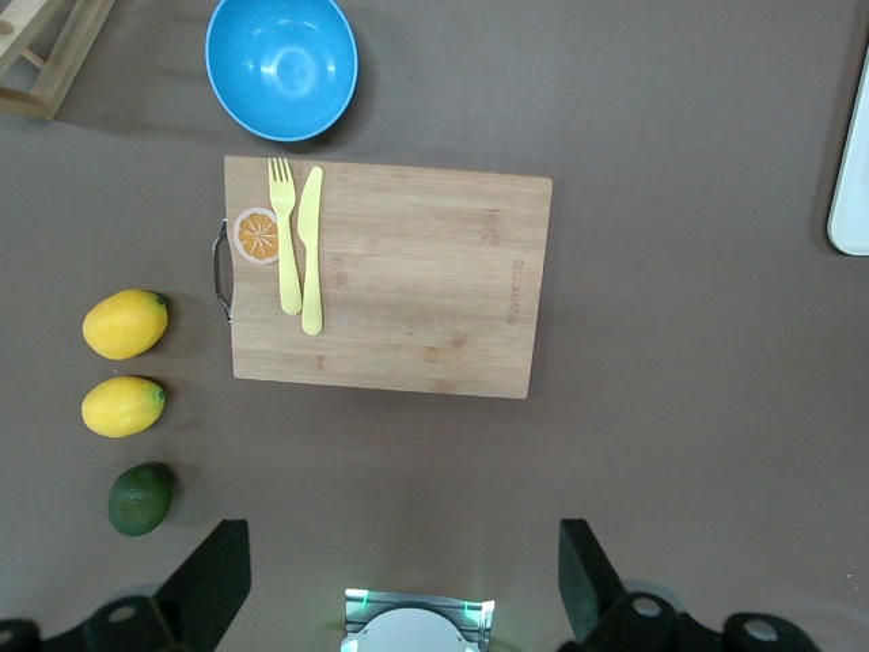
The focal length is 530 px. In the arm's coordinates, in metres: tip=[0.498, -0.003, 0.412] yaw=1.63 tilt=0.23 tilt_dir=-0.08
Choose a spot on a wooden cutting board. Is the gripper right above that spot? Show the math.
Wooden cutting board: at (432, 251)
Going straight down, the gripper lands at: (440, 272)
Error right in the picture ≈ -0.008 m
Error up in the picture ≈ 0.020 m
Picture right, in the arm's axes = (cos(yaw), sin(yaw)) = (cos(1.63), sin(1.63)) = (-0.059, 0.998)
Picture up, in the arm's axes = (-sin(yaw), cos(yaw)) = (-0.998, -0.059)
Move = error right × picture right + error up × picture up = -0.008 × (-0.059, 0.998) + 0.020 × (-0.998, -0.059) = (-0.019, -0.009) m
New position = tip + move = (0.498, -0.003) + (-0.019, -0.009) = (0.479, -0.012) m
Distance to move = √((-0.019)² + (-0.009)²) = 0.021 m
Lined up (within 0.02 m)? 0.021 ≥ 0.02, so no
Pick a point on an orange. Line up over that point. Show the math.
Orange: at (254, 231)
Going straight down, the gripper lands at: (440, 272)
Error right in the picture ≈ -0.188 m
Error up in the picture ≈ 0.046 m
Picture right, in the arm's axes = (cos(yaw), sin(yaw)) = (cos(1.63), sin(1.63)) = (-0.059, 0.998)
Picture up, in the arm's axes = (-sin(yaw), cos(yaw)) = (-0.998, -0.059)
Move = error right × picture right + error up × picture up = -0.188 × (-0.059, 0.998) + 0.046 × (-0.998, -0.059) = (-0.035, -0.190) m
New position = tip + move = (0.498, -0.003) + (-0.035, -0.190) = (0.463, -0.193) m
Distance to move = √((-0.035)² + (-0.190)²) = 0.193 m
Lined up already (within 0.02 m)? 0.193 ≥ 0.02, so no
